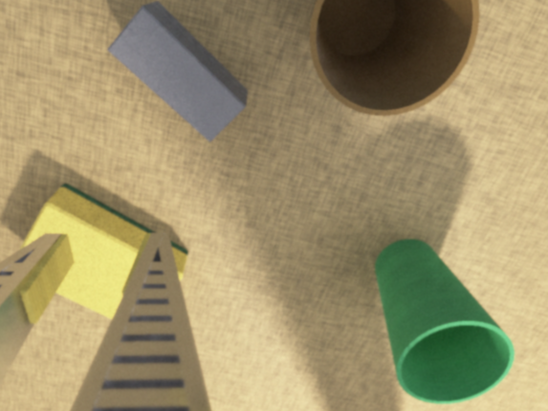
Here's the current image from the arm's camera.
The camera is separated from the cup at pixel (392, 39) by 288 mm.
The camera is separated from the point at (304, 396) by 468 mm.
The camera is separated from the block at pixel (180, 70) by 264 mm.
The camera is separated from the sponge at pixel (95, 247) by 331 mm.
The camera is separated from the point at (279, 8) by 290 mm.
